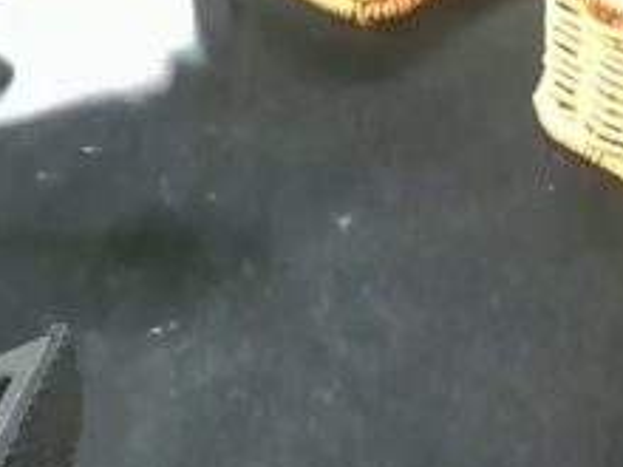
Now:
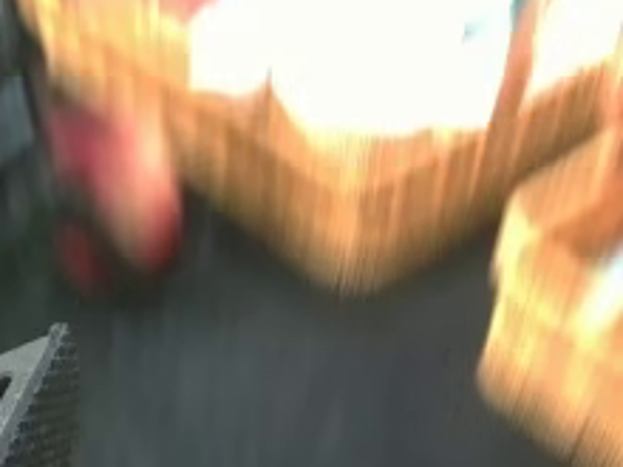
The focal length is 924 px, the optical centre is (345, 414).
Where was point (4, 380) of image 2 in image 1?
on the gripper
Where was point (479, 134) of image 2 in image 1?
out of view
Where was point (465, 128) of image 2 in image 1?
out of view
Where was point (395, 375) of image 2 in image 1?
[420, 158]
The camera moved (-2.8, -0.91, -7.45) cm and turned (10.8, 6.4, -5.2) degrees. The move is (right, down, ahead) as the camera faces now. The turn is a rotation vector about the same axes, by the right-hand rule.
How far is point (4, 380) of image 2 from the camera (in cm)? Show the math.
Same point in image 1: it moves with the camera, so can't triangulate
Estimated depth: about 11.2 cm
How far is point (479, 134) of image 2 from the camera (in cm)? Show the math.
Same point in image 1: out of view, so can't triangulate
Estimated depth: about 46.6 cm
